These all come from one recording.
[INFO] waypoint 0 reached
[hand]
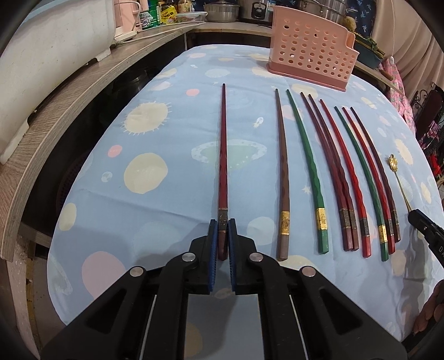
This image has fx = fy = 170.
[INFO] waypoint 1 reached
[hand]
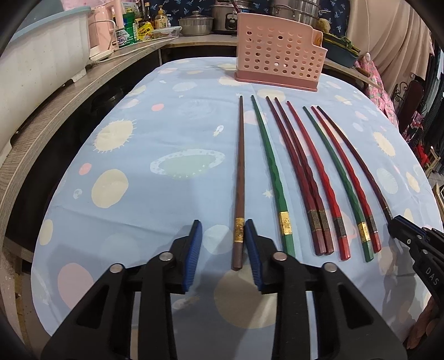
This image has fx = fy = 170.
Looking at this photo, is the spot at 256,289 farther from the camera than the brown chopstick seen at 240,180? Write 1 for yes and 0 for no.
0
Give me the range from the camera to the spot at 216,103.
23.6 cm.
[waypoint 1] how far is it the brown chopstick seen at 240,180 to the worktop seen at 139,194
9.5 cm.
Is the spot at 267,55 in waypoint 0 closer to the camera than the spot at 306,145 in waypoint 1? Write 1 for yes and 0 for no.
0
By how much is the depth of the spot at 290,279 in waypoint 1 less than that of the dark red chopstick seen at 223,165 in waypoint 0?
9.9 cm.
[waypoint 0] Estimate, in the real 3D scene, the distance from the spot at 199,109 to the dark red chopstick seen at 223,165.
9.5 cm.
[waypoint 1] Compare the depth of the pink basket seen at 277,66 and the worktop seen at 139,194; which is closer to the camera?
The worktop.
